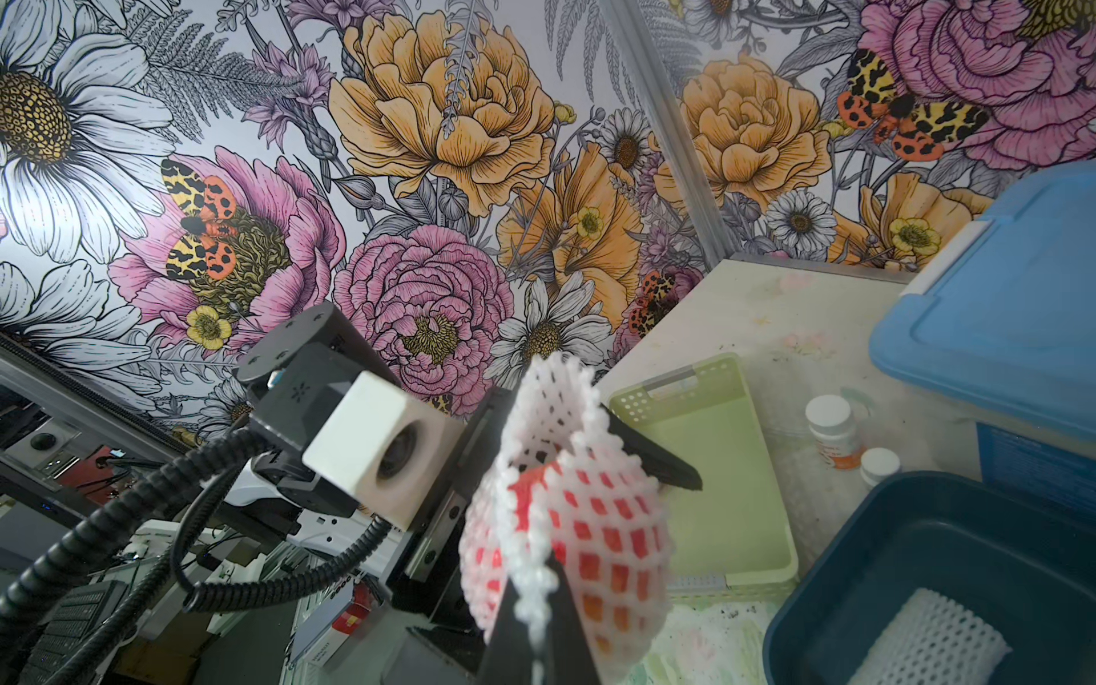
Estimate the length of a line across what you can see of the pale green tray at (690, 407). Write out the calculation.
Real size ≈ 29.2 cm
Edge pixels: (670, 372), (746, 600)
Apparent size = √((746 - 670)² + (600 - 372)²) = 240 px
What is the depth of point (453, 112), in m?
0.624
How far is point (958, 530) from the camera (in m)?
0.356
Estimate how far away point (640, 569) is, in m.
0.094
